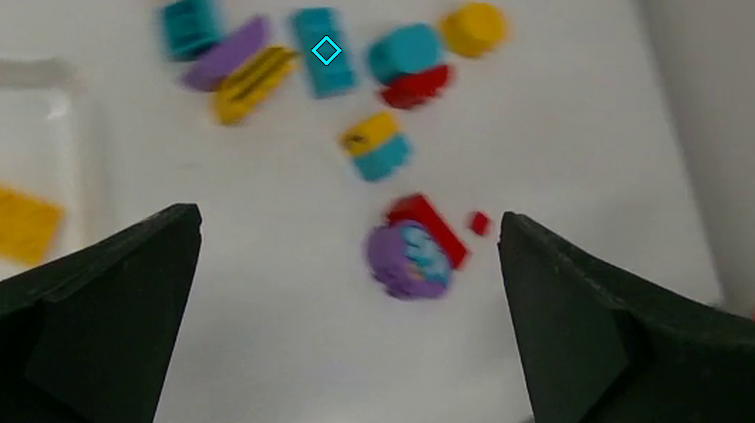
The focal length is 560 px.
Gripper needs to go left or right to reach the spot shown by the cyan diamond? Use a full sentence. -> To line up with the spot shown by the cyan diamond, the gripper must shift left.
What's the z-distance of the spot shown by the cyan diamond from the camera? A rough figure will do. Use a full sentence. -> Seen from the camera, the spot shown by the cyan diamond lies at a depth of 40 centimeters.
